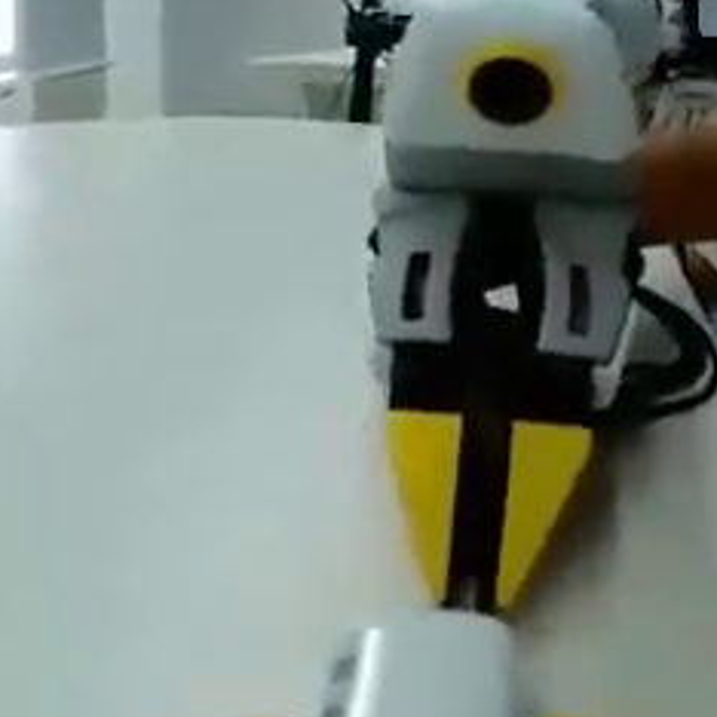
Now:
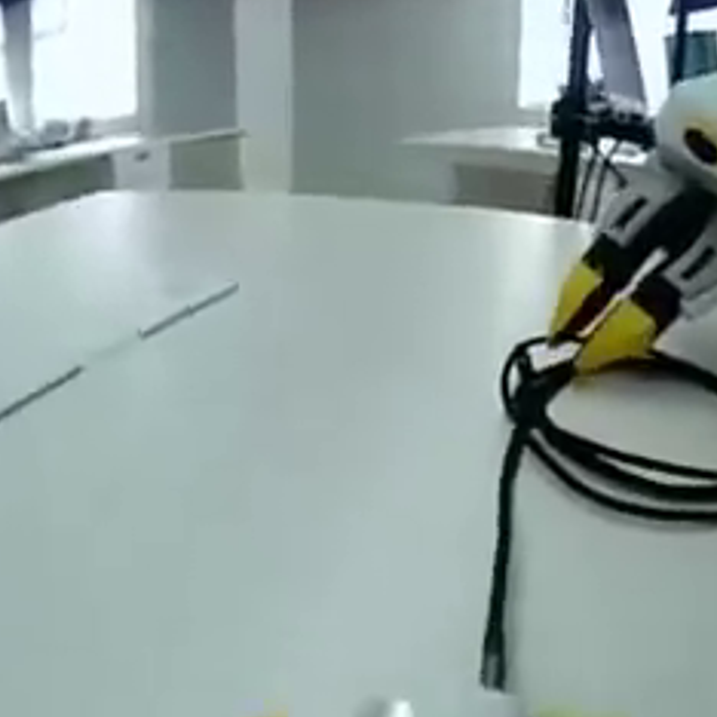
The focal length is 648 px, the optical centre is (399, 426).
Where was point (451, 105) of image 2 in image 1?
[323, 26]
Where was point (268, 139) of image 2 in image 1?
[137, 69]
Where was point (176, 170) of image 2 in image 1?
[39, 104]
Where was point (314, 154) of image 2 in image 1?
[183, 82]
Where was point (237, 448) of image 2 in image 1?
out of view
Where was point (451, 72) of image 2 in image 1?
out of view
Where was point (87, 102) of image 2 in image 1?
out of view
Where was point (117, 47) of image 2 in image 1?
out of view
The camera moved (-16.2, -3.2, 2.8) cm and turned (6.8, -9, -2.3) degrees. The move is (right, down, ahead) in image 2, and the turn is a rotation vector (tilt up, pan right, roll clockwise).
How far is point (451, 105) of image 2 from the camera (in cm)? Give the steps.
In image 1: (323, 26)
Lens distortion: too large to triangulate
Depth by eye ≈ 436.4 cm
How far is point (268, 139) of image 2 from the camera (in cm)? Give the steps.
In image 1: (137, 69)
Lens distortion: too large to triangulate
Depth by eye ≈ 413.4 cm
